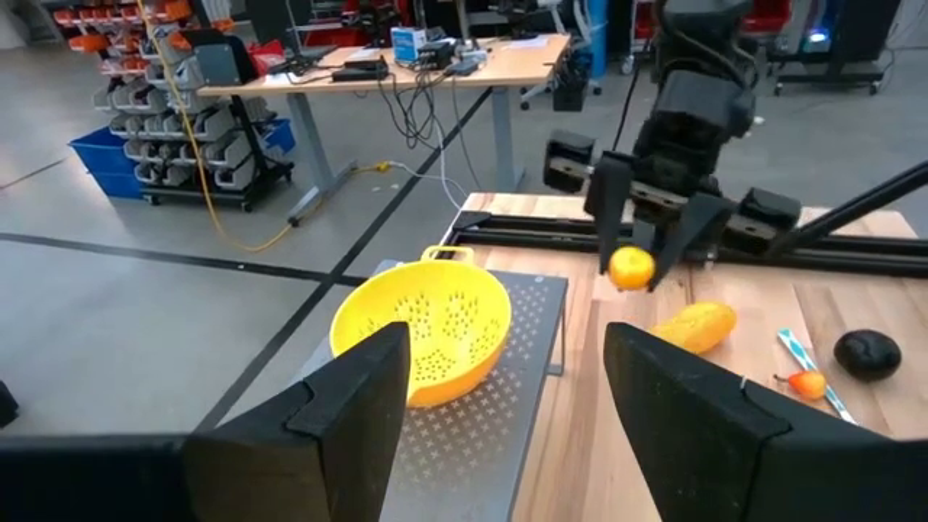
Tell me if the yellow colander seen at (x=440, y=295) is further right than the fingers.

no

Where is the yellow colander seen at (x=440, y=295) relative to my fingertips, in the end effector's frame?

left: 3.8 cm; down: 12.7 cm; forward: 32.2 cm

